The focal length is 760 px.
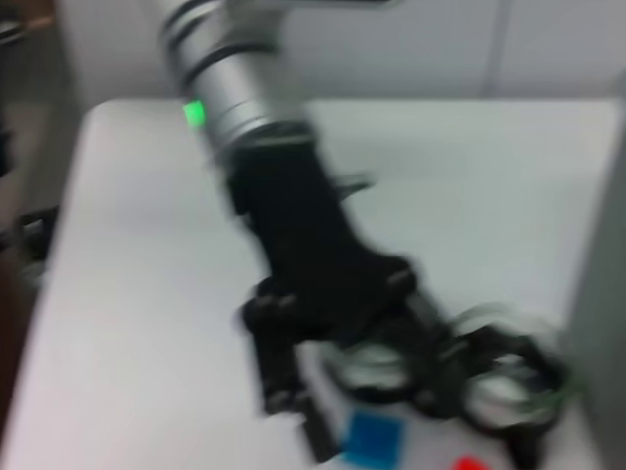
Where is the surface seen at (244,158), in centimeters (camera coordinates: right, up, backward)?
(-3.1, 3.4, -34.4)

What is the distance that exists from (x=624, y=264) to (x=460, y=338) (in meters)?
0.121

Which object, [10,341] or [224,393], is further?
[10,341]

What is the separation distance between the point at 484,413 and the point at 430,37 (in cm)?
39.0

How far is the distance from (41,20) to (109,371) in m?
2.076

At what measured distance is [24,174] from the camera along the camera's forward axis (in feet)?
5.946

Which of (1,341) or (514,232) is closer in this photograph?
(514,232)

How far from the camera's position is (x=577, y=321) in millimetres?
428

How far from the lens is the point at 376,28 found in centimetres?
68.7

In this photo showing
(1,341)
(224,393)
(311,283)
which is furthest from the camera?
(1,341)

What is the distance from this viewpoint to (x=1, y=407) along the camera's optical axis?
0.814 metres

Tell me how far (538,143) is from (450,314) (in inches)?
9.16

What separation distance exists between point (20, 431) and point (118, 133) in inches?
11.52

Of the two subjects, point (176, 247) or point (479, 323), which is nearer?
point (479, 323)

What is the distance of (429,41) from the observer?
0.696 metres

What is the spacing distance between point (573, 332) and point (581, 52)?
374 mm

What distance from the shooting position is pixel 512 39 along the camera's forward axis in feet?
2.296

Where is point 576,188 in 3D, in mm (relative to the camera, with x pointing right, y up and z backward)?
(218, 39, -628)

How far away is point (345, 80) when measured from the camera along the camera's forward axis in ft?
2.368

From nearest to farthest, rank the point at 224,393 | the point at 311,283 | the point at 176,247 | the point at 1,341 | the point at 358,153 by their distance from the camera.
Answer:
the point at 311,283 → the point at 224,393 → the point at 176,247 → the point at 358,153 → the point at 1,341

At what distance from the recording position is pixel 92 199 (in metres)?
0.599

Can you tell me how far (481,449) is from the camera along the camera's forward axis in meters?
0.443

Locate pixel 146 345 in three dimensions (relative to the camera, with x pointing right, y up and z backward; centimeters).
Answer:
(-10.6, -7.0, -49.5)
